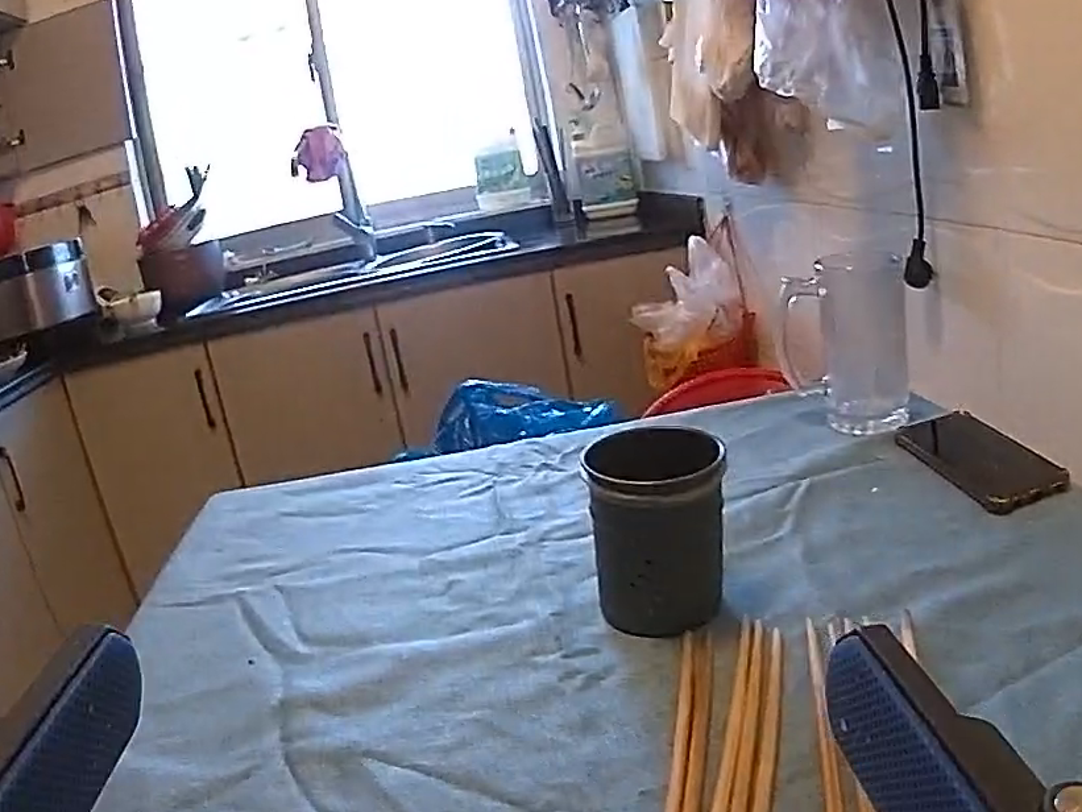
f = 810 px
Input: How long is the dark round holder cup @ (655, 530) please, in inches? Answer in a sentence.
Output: In the real world, the longest dimension of the dark round holder cup @ (655, 530) is about 5.0 inches.
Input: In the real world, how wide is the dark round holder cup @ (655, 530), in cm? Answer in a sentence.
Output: A gripper closing on the dark round holder cup @ (655, 530) needs an opening of about 7.4 centimeters.
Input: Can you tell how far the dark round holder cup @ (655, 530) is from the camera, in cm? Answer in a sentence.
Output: In this image, the depth of the dark round holder cup @ (655, 530) is roughly 42.3 centimeters.
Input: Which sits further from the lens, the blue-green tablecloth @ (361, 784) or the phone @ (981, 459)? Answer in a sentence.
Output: Of the phone @ (981, 459) and the blue-green tablecloth @ (361, 784), the camera is farther from the phone.
